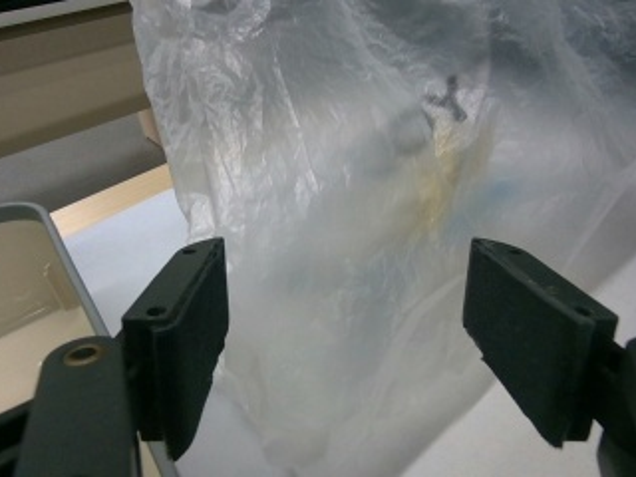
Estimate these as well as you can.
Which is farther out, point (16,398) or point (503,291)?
point (16,398)
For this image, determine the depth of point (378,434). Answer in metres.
0.231
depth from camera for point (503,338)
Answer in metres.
0.094
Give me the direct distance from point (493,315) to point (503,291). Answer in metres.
0.011
